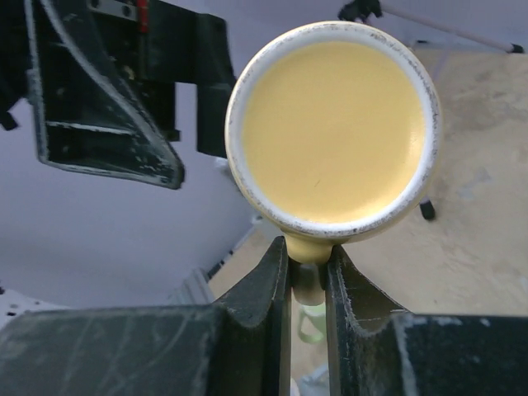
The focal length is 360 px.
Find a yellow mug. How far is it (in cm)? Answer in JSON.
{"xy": [332, 125], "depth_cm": 9.0}
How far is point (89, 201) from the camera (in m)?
0.651
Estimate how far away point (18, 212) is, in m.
0.601
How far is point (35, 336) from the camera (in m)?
0.034
